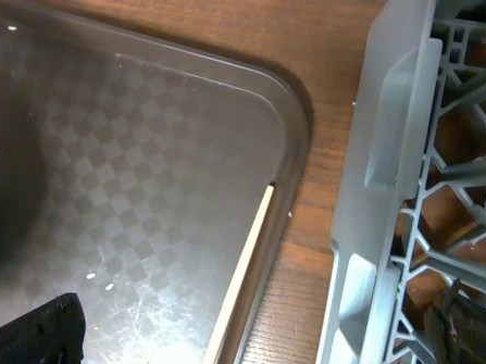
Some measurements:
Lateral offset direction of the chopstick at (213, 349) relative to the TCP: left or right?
left
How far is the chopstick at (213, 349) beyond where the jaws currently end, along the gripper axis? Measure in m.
roughly 0.105 m
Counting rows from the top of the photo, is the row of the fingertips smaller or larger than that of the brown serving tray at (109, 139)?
larger
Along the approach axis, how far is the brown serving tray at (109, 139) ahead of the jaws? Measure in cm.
roughly 17.2 cm
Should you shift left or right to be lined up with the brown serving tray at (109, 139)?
left
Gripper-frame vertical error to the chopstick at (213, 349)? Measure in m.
down 0.128 m
